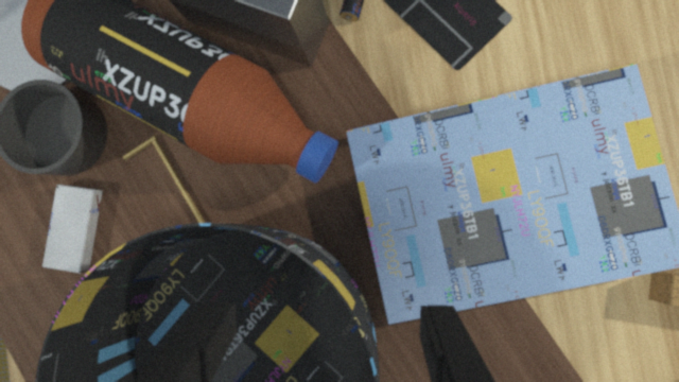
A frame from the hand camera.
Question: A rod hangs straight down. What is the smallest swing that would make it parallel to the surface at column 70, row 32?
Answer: 80°

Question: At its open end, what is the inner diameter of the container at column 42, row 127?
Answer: 59 millimetres

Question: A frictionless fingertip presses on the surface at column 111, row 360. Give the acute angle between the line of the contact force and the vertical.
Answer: 88°

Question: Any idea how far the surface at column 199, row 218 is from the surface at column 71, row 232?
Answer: 93 millimetres

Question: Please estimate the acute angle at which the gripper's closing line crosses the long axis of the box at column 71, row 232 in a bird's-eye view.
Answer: 83°

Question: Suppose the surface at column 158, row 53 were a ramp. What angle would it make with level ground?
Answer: 14°

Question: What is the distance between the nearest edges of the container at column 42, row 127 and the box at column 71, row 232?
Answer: 6 millimetres

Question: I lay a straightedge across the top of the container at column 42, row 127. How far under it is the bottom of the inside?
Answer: 23 millimetres

